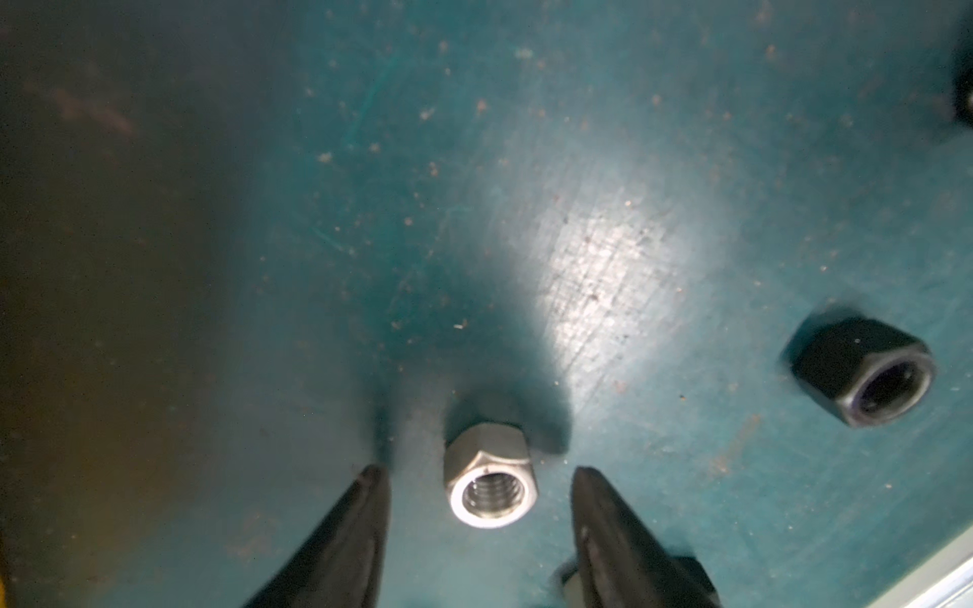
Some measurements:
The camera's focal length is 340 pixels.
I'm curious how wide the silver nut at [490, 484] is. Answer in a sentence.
The real-world width of the silver nut at [490, 484] is close to 2.3 centimetres.
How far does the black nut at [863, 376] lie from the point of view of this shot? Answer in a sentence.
Seen from the camera, the black nut at [863, 376] lies at a depth of 8.3 centimetres.
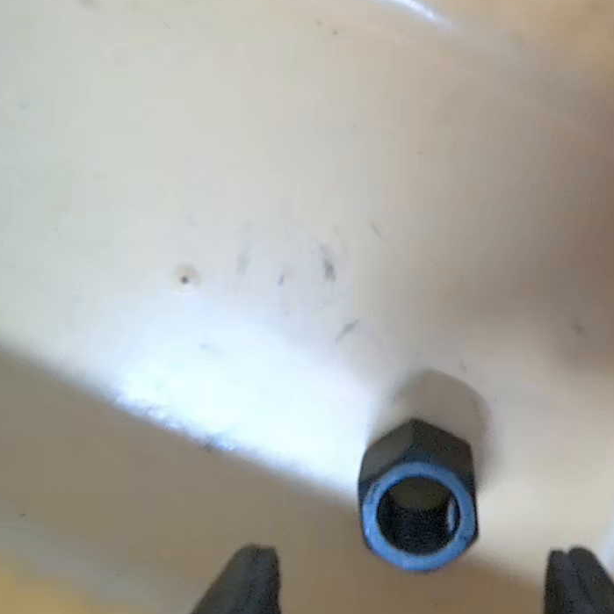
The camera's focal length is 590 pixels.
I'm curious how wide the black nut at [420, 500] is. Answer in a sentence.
The real-world width of the black nut at [420, 500] is close to 2.4 centimetres.
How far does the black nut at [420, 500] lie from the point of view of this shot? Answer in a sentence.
Seen from the camera, the black nut at [420, 500] lies at a depth of 12.9 centimetres.
